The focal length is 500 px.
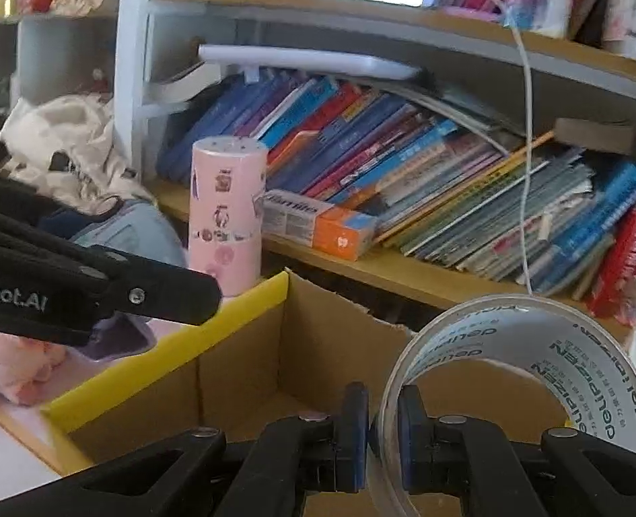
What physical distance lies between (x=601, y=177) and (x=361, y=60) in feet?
0.98

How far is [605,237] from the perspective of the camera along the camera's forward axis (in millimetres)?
500

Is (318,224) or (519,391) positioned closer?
(519,391)

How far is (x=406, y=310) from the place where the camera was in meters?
0.59

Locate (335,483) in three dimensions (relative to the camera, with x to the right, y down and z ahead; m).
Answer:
(0.003, 0.043, 0.090)

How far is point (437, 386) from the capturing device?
0.981 feet

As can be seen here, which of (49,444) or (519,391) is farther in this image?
(49,444)

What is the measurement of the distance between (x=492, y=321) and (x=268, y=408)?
0.30m

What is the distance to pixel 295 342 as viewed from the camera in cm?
38.9

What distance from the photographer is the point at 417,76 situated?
574 millimetres

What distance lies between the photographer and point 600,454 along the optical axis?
0.231 ft

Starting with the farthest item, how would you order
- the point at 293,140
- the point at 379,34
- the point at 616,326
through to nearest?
the point at 293,140, the point at 379,34, the point at 616,326

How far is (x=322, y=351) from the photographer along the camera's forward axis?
1.229 feet

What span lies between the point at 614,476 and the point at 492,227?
0.52 m

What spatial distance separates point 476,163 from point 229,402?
377mm

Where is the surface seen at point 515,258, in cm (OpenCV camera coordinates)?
(23.0, -0.1, 55.9)

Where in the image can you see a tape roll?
(521, 361)

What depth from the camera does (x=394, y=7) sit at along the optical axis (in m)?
0.46
